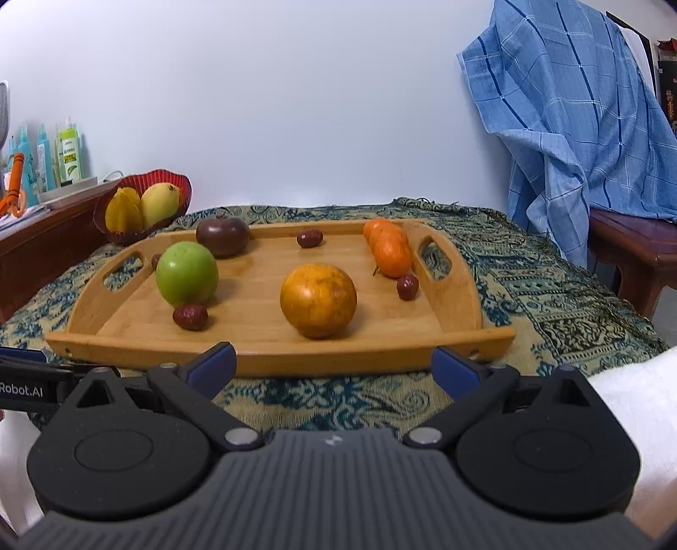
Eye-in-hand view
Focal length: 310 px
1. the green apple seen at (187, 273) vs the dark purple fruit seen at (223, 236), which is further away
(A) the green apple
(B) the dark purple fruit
B
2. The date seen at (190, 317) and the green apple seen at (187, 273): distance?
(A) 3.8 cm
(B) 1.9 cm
A
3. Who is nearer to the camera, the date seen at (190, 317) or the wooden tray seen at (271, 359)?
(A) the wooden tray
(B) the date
A
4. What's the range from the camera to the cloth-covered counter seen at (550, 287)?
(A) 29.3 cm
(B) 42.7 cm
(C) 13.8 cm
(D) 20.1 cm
A
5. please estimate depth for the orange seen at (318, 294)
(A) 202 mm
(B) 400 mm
A
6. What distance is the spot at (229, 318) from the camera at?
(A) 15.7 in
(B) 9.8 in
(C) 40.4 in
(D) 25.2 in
B
